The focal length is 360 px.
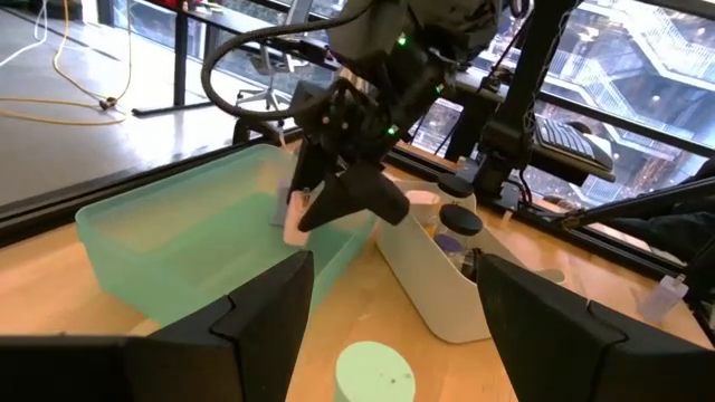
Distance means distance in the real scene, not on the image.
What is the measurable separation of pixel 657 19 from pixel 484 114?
244.0 centimetres

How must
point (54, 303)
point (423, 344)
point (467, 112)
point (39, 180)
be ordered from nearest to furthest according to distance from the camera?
point (54, 303) < point (423, 344) < point (467, 112) < point (39, 180)

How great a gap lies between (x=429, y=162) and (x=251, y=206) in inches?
16.17

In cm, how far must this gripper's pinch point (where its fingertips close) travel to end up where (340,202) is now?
23.8

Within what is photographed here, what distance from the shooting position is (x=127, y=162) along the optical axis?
2.009 m

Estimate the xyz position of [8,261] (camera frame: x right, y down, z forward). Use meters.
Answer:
(-0.291, 0.047, 0.296)

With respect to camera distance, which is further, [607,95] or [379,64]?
[607,95]

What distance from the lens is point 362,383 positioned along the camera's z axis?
0.183 meters

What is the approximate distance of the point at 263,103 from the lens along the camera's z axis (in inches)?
129.60

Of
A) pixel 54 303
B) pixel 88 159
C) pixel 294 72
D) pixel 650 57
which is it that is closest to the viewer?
pixel 54 303

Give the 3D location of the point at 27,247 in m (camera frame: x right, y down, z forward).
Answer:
(-0.291, 0.037, 0.313)

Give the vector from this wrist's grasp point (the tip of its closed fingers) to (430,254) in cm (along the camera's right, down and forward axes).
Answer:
(5.8, 2.9, 24.5)

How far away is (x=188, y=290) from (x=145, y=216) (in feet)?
0.401

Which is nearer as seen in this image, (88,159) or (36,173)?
(36,173)

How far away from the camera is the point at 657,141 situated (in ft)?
8.815

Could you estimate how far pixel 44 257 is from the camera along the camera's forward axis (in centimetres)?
30.9

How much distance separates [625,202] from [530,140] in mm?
190

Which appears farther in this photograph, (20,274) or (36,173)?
(36,173)

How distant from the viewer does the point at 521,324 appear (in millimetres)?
81

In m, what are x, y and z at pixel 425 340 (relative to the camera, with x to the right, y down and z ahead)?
(0.063, 0.132, 0.352)

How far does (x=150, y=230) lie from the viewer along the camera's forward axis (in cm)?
33.8

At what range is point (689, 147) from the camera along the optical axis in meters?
2.624

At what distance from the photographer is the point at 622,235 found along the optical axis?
67.9 centimetres

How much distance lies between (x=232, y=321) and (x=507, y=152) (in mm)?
630

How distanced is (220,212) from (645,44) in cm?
322.5

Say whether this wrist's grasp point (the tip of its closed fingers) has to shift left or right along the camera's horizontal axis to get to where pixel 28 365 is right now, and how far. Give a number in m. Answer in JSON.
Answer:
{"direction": "left", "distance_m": 0.043}

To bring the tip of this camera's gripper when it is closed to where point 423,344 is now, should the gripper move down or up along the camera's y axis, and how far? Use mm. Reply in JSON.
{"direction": "down", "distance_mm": 115}
